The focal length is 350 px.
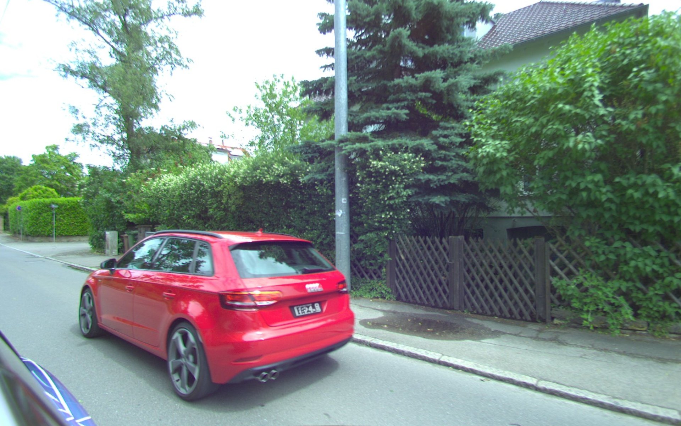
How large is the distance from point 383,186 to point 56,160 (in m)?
56.9

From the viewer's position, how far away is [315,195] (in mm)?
7841

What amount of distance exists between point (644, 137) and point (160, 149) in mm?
20298

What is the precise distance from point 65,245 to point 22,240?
28.0ft

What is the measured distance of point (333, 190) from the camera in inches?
292

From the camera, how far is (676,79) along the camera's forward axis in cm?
397

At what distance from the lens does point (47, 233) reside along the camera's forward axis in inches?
1085

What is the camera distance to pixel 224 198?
9.37 metres

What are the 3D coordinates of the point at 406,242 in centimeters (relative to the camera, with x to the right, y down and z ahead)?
(134, 56, 666)

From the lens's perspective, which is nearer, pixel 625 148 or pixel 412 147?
pixel 625 148

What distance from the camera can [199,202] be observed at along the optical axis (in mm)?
11238

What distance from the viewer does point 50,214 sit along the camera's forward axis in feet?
90.1

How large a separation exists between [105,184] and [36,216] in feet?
51.7

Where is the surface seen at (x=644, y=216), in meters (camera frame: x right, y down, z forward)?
(3.78, 0.06, 4.33)

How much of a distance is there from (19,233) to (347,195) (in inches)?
1530

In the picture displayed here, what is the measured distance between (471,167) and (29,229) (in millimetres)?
34185

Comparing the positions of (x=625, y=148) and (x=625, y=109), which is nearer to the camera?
(x=625, y=109)

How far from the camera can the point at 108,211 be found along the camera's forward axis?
16.4m

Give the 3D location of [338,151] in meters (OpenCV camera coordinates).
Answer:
(0.07, -1.32, 7.98)

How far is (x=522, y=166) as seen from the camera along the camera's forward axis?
17.5ft

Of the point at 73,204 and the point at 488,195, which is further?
the point at 73,204

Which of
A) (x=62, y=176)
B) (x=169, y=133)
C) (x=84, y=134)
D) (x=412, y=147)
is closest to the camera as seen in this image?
(x=412, y=147)

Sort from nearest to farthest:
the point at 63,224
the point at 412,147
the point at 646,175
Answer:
the point at 646,175 → the point at 412,147 → the point at 63,224
